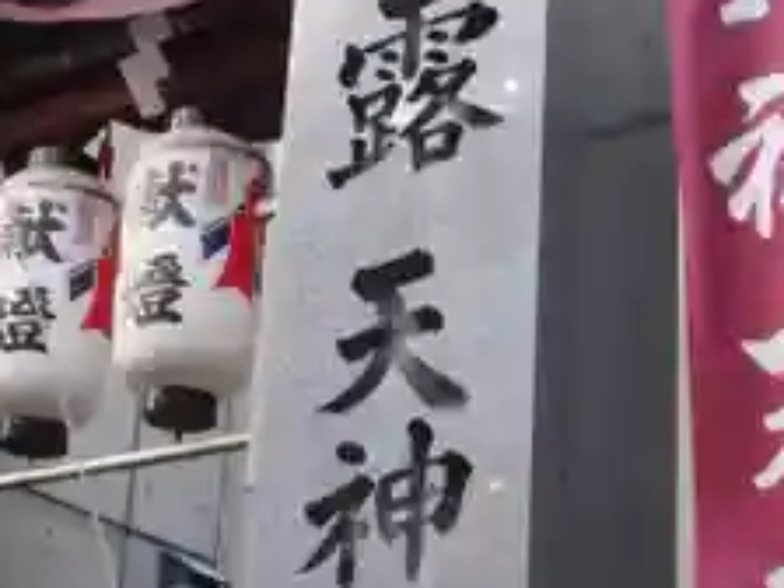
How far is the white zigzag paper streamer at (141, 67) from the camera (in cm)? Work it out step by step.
Endpoints: (144, 16), (142, 119)
True size ≈ 35.2 cm
Size in the image = √((144 − 142)² + (119 − 16)²) = 103 px
Focal length ≈ 2070 px
Depth = focal length × true size / size in the image = 2070 × 35.2 / 103 = 707.4 cm
